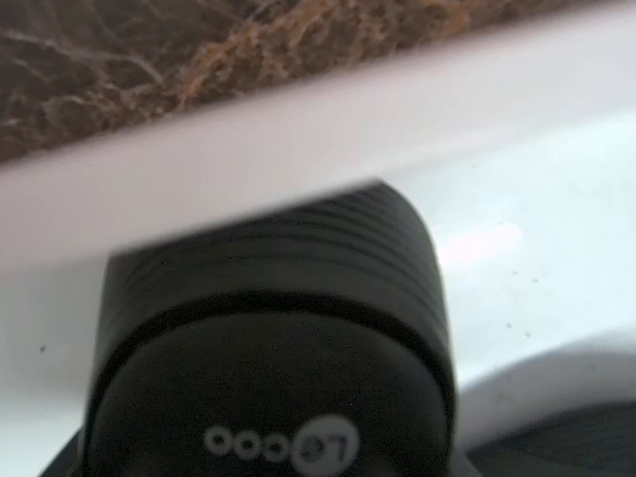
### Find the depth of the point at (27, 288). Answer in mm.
Depth: 92 millimeters.

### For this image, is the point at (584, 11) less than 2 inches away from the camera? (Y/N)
N

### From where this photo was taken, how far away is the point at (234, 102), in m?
Estimated at 0.087 meters.

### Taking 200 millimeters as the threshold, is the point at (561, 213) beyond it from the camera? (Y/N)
N

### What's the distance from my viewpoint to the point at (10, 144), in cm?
Around 8.3 centimeters.

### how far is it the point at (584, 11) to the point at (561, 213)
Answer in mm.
Somewhere around 37 millimeters.

